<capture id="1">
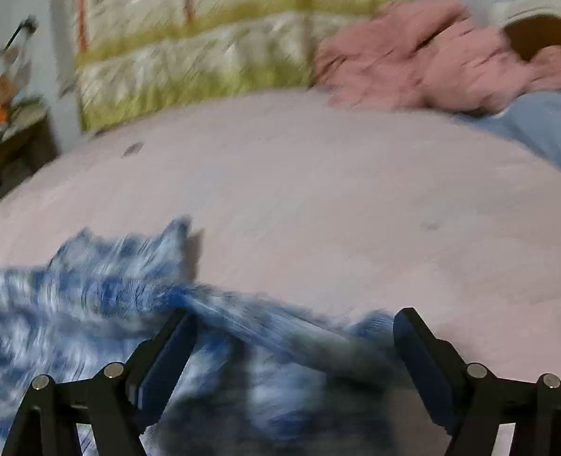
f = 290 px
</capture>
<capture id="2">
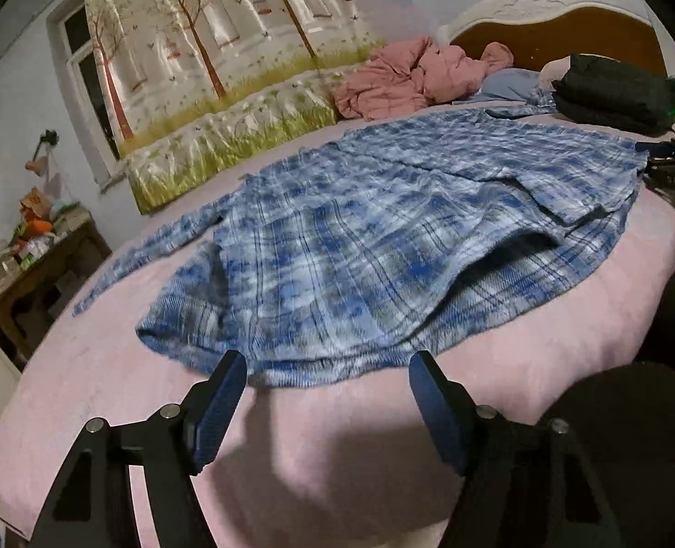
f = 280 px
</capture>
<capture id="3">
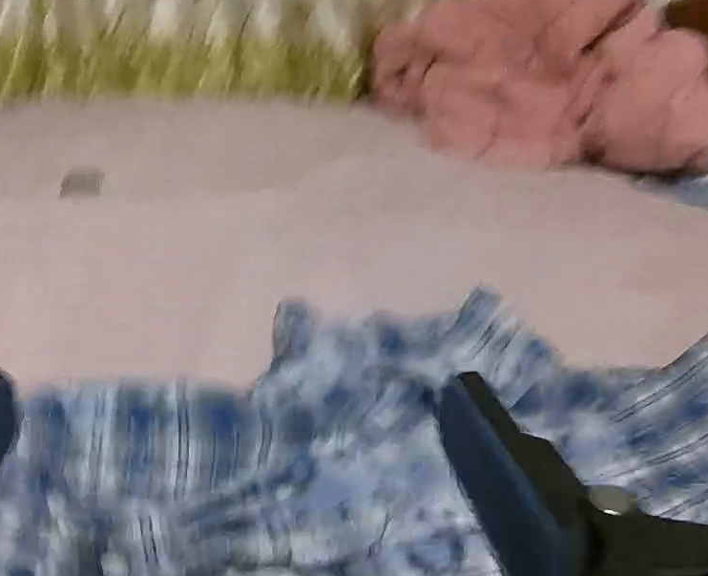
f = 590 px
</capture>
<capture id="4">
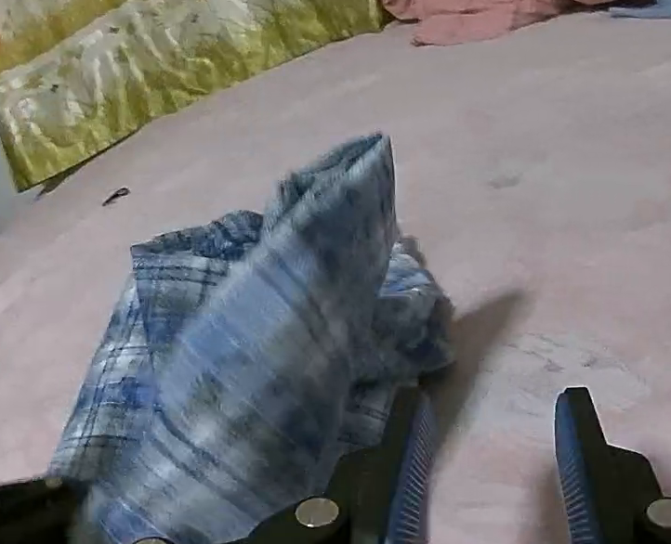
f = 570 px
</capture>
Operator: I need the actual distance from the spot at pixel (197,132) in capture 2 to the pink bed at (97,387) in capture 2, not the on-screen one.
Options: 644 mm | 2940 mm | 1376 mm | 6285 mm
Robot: 1376 mm
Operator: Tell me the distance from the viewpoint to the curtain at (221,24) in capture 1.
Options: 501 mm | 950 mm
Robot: 950 mm
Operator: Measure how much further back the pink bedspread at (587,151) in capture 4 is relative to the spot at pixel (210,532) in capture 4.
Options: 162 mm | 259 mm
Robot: 259 mm
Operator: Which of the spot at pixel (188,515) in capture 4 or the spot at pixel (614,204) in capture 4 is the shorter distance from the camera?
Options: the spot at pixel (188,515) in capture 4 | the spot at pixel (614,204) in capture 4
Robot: the spot at pixel (188,515) in capture 4
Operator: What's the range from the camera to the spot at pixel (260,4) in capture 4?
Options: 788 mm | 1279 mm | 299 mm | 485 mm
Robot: 1279 mm
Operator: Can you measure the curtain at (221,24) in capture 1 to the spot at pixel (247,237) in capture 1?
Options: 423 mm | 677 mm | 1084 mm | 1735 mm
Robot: 1084 mm
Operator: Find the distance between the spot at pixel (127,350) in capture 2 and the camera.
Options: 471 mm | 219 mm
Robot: 219 mm
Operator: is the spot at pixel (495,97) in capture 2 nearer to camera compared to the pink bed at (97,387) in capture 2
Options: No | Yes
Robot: No
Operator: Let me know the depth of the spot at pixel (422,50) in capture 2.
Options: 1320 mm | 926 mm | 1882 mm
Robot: 926 mm
